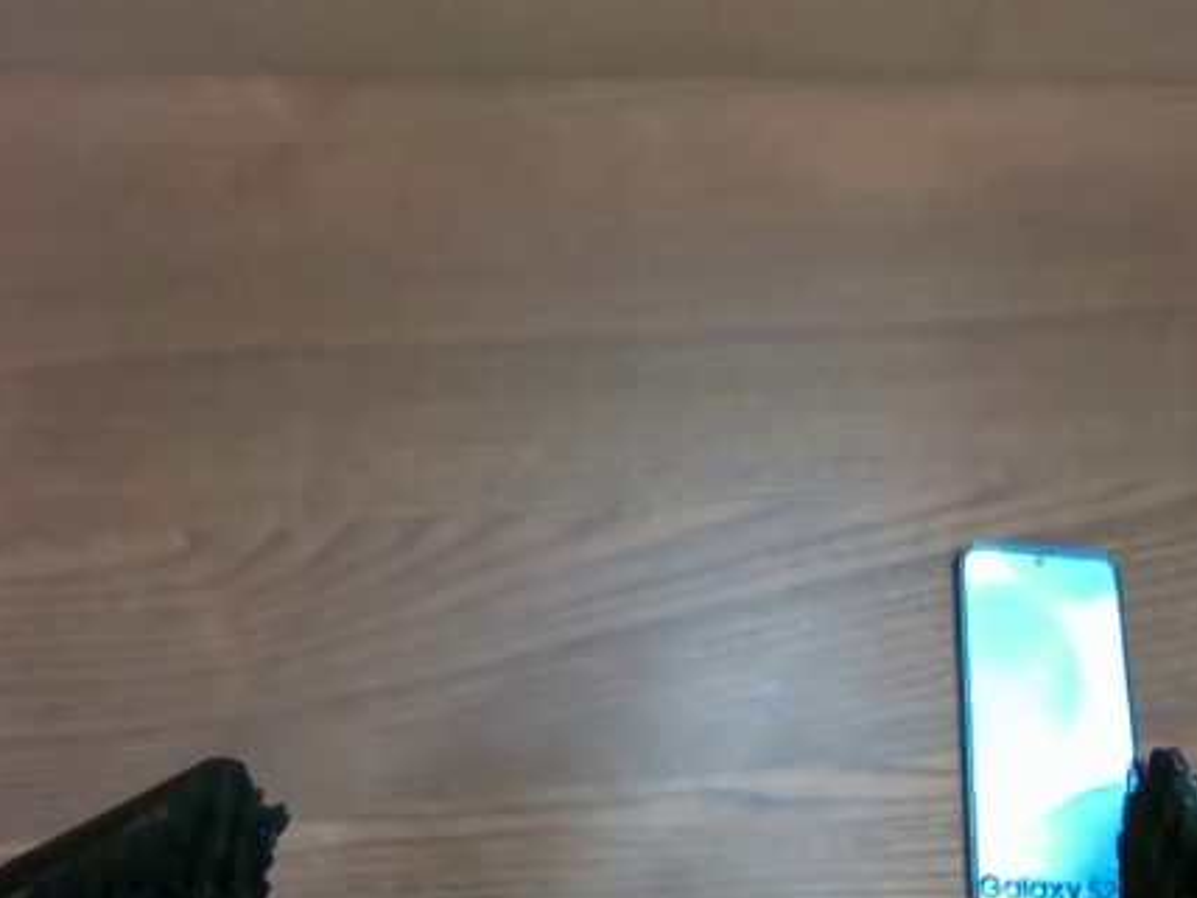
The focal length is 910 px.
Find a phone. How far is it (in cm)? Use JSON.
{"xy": [1044, 625], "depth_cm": 40.7}
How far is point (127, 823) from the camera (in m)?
0.076
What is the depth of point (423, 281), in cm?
44.5
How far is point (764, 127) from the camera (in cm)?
50.0
